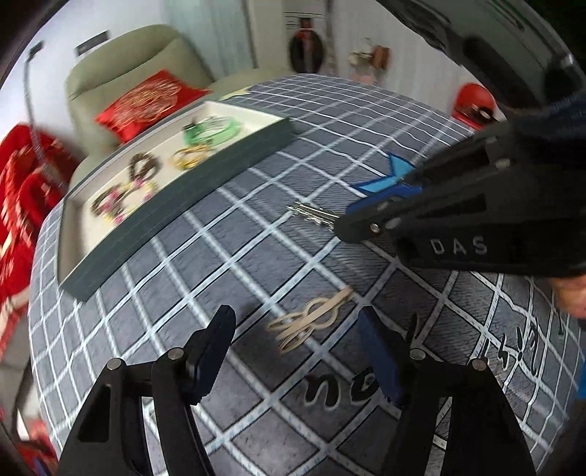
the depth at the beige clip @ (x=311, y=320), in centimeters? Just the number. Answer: 13
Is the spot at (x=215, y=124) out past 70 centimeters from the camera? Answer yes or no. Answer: No.
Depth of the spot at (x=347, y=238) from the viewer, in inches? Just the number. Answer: 6
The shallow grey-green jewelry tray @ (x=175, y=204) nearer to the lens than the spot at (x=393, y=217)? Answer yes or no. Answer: No.
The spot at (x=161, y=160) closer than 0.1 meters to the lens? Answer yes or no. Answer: No.
